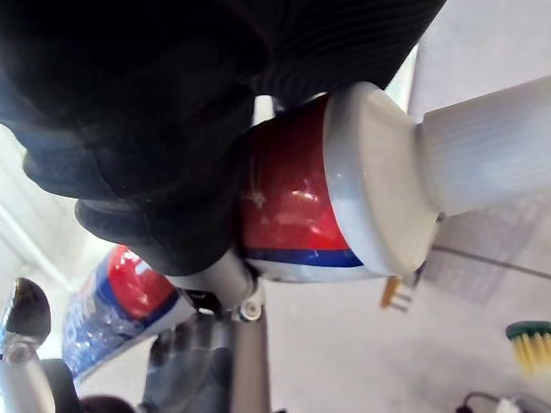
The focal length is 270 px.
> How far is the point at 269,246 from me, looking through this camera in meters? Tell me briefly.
0.083 m from the camera.
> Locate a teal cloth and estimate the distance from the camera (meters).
No teal cloth in view, so I can't say.
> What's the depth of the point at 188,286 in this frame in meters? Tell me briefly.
0.083 m or so.
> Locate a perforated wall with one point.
No perforated wall in view, so I can't say.
